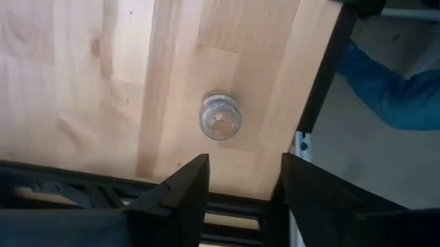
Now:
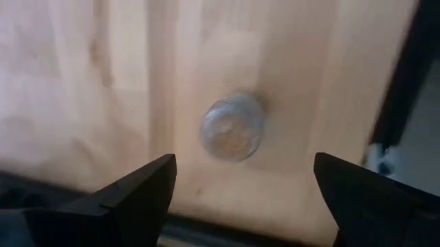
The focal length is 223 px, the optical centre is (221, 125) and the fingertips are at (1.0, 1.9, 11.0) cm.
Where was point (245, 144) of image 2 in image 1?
[232, 129]
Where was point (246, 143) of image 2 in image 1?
[233, 129]
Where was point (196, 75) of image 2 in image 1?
[188, 76]
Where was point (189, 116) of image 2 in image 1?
[177, 107]
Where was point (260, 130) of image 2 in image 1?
[240, 119]
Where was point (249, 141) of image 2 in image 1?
[234, 127]
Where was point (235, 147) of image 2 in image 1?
[225, 130]
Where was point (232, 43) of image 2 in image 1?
[218, 57]
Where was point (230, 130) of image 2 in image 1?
[223, 120]
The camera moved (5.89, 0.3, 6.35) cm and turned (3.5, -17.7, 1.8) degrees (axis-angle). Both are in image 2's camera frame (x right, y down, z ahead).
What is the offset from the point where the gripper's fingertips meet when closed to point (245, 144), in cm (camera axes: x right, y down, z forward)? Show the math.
In image 1: (232, 129)
Lens distortion: small
Corrected for the turn = (232, 129) rotated by (-3.5, 17.7, -1.8) degrees = (305, 142)
Parallax in x = 305 - 245 = 60 px
Pixels from centre = 305 - 221 = 84 px
Depth = (focal length * move right - pixels from centre * move ahead) / parallax = (223 * 5.89 - 84 * 6.35) / 60 = (1313.47 - 533.4) / 60 = 780.07 / 60 = 13.0 cm
Right of the camera = (x - centre x) * depth / focal length = (245 - 221) * 13.0 / 223 = 1.4 cm
Down from the camera = (y - centre y) * depth / focal length = (144 - 125) * 13.0 / 223 = 1.1 cm
From the fingertips = (right, down, depth) - fingertips = (1.4, 1.1, 13.0) - (1.0, 1.9, 11.0) = (0.4, -0.8, 2.0) cm
Between the fingers? no
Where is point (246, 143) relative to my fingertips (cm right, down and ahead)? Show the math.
In image 1: (233, 129)
Lens distortion: small
Corrected for the turn = (233, 129) rotated by (-3.5, 17.7, -1.8) degrees = (306, 142)
Parallax in x = 306 - 246 = 60 px
Pixels from centre = 306 - 221 = 85 px
Depth = (focal length * move right - pixels from centre * move ahead) / parallax = (223 * 5.89 - 85 * 6.35) / 60 = (1313.47 - 539.75) / 60 = 773.72 / 60 = 12.9 cm
Right of the camera = (x - centre x) * depth / focal length = (246 - 221) * 12.9 / 223 = 1.4 cm
Down from the camera = (y - centre y) * depth / focal length = (143 - 125) * 12.9 / 223 = 1.0 cm
From the fingertips = (right, down, depth) - fingertips = (1.4, 1.0, 12.9) - (1.0, 1.9, 11.0) = (0.4, -0.9, 1.9) cm
Between the fingers? no
